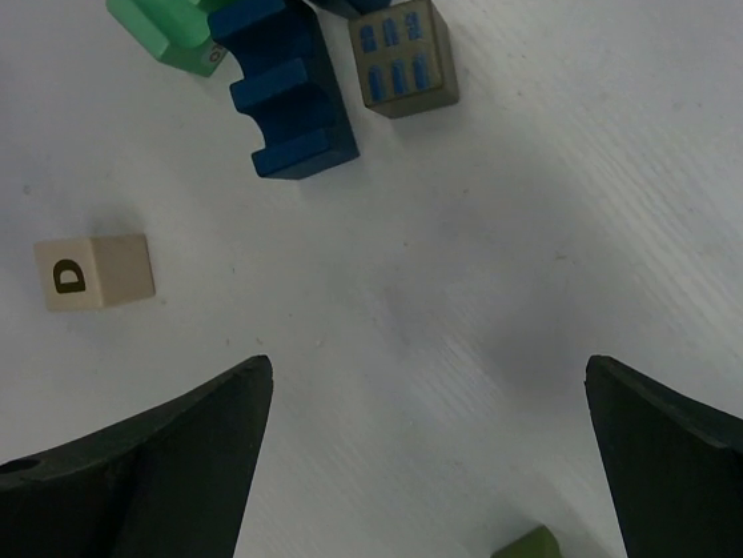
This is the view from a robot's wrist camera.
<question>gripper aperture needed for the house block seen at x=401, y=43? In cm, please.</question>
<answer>3.2 cm</answer>
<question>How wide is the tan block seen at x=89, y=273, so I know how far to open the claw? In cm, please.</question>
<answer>2.8 cm</answer>
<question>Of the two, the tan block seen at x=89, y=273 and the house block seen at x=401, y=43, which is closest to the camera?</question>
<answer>the house block</answer>
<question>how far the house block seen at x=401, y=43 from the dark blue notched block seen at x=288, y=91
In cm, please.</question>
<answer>4.1 cm</answer>
